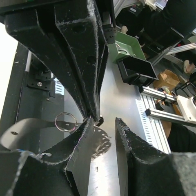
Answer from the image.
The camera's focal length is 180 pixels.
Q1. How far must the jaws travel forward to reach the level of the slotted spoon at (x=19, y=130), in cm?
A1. 14.2 centimetres

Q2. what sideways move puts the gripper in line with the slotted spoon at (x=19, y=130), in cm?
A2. Left: 21.8 centimetres

